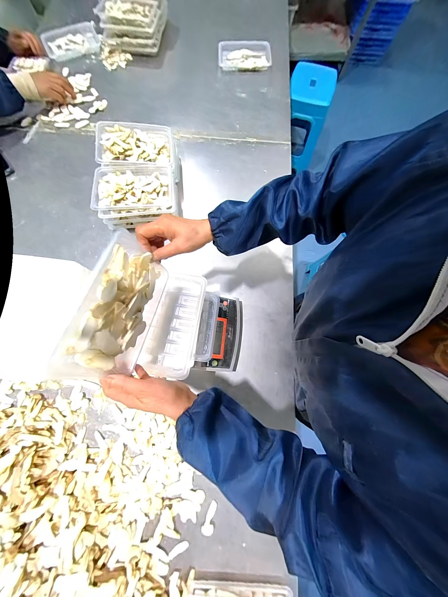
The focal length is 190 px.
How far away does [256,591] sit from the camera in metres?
0.386

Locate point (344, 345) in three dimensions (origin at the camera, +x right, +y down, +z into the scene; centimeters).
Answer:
(12.8, 5.0, 20.5)

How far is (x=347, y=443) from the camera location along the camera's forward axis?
0.199m

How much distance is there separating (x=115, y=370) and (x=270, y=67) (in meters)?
1.144

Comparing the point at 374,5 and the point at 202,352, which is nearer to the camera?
the point at 202,352

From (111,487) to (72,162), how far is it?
3.098 ft

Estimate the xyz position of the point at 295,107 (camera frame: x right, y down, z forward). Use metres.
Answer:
(0.406, -1.079, 1.096)

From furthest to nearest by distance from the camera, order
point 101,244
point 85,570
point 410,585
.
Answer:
1. point 101,244
2. point 85,570
3. point 410,585

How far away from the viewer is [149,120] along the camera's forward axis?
0.707 meters

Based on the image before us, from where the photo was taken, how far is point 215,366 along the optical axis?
46.1cm

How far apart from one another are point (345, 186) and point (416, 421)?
0.253m

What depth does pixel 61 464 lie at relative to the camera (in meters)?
0.434

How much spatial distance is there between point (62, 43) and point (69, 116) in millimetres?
377

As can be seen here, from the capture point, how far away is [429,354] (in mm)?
153

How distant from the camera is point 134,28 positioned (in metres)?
0.726

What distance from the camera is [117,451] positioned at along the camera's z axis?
457mm

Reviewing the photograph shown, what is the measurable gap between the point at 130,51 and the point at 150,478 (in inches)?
56.85

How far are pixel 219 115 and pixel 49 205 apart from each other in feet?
2.196

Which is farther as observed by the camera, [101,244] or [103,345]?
[101,244]

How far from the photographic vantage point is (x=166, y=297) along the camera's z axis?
43.5 cm

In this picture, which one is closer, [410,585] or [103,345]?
[410,585]

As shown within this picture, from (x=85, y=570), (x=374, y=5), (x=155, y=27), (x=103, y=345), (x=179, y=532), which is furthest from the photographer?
(x=374, y=5)

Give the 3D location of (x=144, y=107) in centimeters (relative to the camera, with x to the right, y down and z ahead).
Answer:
(-29.0, -69.9, 70.8)
